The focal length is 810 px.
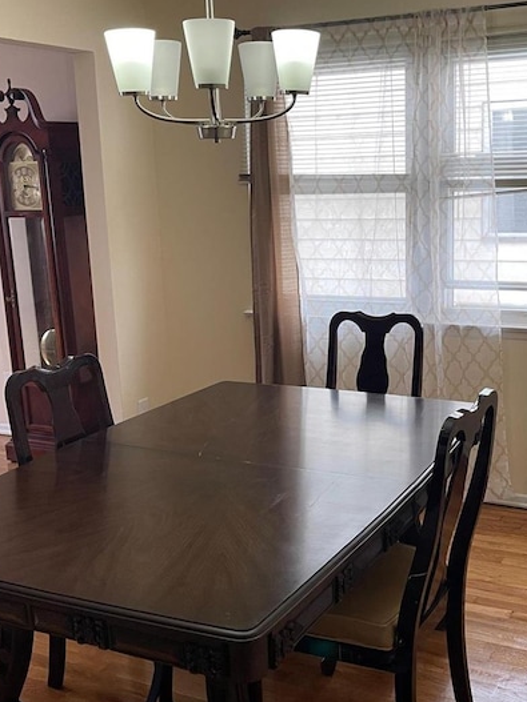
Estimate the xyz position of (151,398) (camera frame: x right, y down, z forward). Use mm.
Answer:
(-606, 261, 4467)

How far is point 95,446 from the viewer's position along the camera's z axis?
250cm

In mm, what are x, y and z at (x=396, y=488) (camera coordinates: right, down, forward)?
(336, 345, 2016)

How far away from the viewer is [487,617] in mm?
2787

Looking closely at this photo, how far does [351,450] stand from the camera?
7.59 ft

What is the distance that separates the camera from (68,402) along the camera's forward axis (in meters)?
2.60

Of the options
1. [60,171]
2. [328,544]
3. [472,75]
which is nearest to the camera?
[328,544]

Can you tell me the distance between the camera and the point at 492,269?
3.51 m

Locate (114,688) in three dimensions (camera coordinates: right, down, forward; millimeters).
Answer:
(-461, 1049, 2563)

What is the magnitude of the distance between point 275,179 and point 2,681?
2515 mm

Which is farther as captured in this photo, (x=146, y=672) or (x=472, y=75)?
(x=472, y=75)

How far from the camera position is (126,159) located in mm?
4150

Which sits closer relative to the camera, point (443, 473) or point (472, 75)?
point (443, 473)

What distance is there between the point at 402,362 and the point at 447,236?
625 mm

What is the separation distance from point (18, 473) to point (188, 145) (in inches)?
93.3

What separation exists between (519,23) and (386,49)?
58 cm

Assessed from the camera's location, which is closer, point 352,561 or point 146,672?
point 352,561

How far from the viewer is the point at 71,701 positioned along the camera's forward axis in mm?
2509

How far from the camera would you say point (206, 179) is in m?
4.19

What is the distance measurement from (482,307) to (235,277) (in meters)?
1.31

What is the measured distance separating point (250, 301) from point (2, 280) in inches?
60.1

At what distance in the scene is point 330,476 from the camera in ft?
6.99

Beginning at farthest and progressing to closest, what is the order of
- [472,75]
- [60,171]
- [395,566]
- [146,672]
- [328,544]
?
[60,171]
[472,75]
[146,672]
[395,566]
[328,544]
